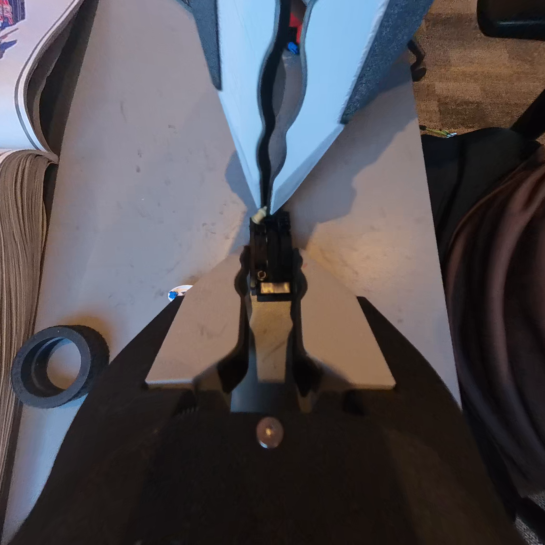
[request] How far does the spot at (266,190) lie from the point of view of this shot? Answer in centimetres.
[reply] It's 14.5 centimetres away.
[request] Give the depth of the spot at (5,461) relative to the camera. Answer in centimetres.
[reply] Roughly 12.2 centimetres from the viewpoint.
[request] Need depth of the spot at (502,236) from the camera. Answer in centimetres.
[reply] That's 18.8 centimetres.
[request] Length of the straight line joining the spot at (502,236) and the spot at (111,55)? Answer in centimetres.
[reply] It's about 35.4 centimetres.
